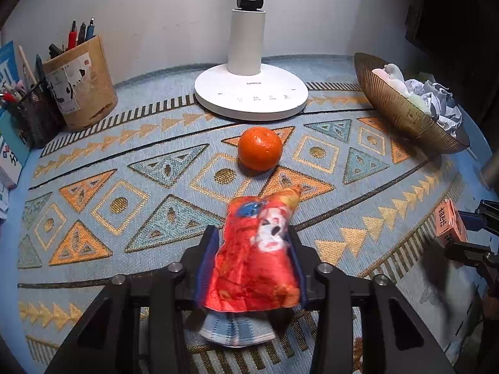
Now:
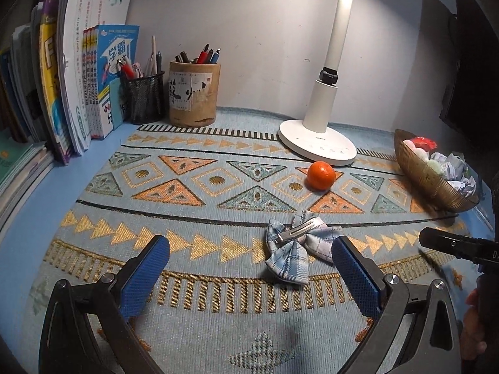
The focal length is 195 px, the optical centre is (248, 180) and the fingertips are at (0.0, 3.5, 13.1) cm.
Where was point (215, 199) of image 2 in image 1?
[120, 238]
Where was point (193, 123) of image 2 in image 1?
[90, 121]
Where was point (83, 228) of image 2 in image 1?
[34, 317]
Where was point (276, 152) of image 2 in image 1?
[192, 124]
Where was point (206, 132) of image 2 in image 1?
[106, 127]
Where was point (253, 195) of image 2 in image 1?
[165, 215]
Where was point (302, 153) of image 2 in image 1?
[229, 114]
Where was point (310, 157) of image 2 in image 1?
[241, 117]
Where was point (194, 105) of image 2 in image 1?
[81, 100]
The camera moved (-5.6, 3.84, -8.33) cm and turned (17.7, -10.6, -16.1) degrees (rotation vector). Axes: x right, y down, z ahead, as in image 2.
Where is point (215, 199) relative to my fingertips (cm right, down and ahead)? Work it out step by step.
In image 1: (120, 238)
Lens distortion: too large to triangulate
Depth by eye: about 21.0 cm
Right of the camera = (x - centre x) * depth / focal length = (215 - 248) * 21.0 / 195 = -3.6 cm
Down from the camera = (y - centre y) * depth / focal length = (199 - 180) * 21.0 / 195 = 2.0 cm
From the fingertips = (right, down, depth) - fingertips = (-3.6, 2.0, 21.0) - (0.0, 3.5, 13.1) = (-3.6, -1.5, 7.9) cm
Between the fingers? no
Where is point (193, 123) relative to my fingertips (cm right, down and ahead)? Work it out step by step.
In image 1: (90, 121)
Lens distortion: too large to triangulate
Depth by eye: about 33.4 cm
Right of the camera: about -9.9 cm
Down from the camera: about -10.4 cm
From the fingertips = (right, down, depth) - fingertips = (-9.9, -10.4, 33.4) - (0.0, 3.5, 13.1) = (-9.9, -13.9, 20.3) cm
Between the fingers? no
